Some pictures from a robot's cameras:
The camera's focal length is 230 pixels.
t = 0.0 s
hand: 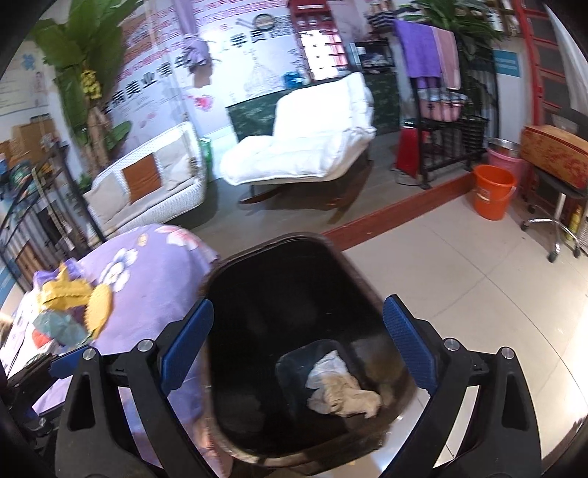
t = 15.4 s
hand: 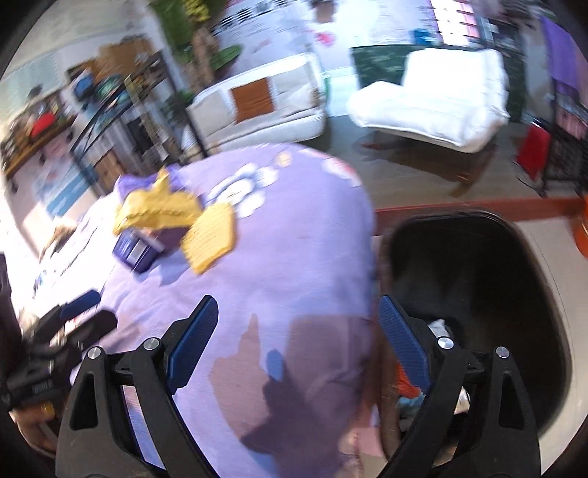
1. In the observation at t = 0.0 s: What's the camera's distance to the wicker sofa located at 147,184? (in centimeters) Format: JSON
{"result_cm": 155.0}
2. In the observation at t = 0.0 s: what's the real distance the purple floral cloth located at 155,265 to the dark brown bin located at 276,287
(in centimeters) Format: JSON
{"result_cm": 21.2}
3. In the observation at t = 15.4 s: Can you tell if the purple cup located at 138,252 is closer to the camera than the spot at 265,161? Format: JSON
{"result": true}
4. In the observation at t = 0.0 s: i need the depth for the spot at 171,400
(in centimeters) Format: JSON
{"result_cm": 15.4}
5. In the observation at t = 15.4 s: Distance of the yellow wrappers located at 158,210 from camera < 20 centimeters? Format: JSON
{"result": false}
